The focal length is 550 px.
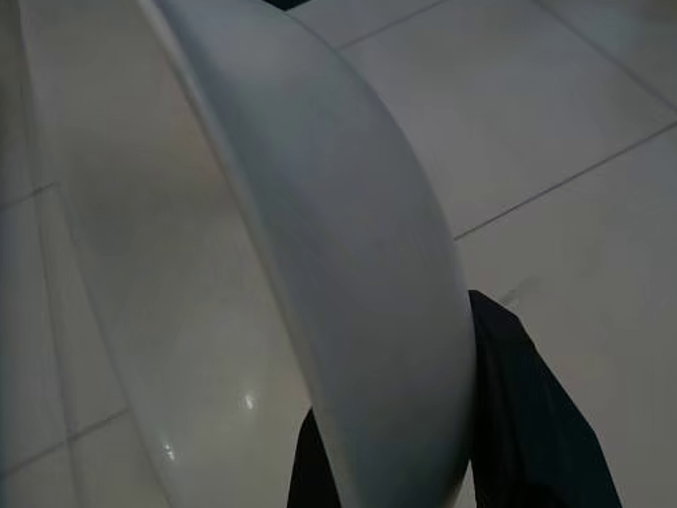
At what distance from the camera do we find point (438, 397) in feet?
0.223

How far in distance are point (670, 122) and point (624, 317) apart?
40.7 centimetres

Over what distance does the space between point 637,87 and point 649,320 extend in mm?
488

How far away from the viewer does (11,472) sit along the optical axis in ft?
2.947

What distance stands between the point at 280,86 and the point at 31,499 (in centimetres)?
100.7

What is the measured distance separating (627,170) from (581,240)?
0.171 m

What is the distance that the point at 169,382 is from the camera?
0.650ft

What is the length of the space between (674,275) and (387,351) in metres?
0.911

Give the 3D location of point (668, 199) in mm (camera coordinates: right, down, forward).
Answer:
(543, -89, 880)

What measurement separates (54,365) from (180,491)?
90.8cm

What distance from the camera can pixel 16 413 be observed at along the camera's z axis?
0.941 m

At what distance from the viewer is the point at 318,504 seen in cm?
6.5

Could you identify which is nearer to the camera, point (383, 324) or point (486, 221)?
point (383, 324)

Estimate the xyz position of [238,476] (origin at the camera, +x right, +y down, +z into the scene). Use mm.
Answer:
(-30, 67, 171)

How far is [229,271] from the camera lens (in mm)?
189

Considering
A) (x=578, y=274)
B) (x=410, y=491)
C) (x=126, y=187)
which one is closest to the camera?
(x=410, y=491)

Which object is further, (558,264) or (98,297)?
(558,264)

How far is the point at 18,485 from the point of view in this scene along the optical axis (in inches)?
34.92

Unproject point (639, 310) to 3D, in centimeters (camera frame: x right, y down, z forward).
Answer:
(45.0, 8.5, 80.4)

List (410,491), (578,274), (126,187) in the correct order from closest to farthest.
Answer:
(410,491) < (126,187) < (578,274)

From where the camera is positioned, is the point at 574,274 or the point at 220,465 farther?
the point at 574,274

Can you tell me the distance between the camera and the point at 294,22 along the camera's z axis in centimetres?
8.5

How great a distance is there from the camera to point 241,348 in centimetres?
18.9
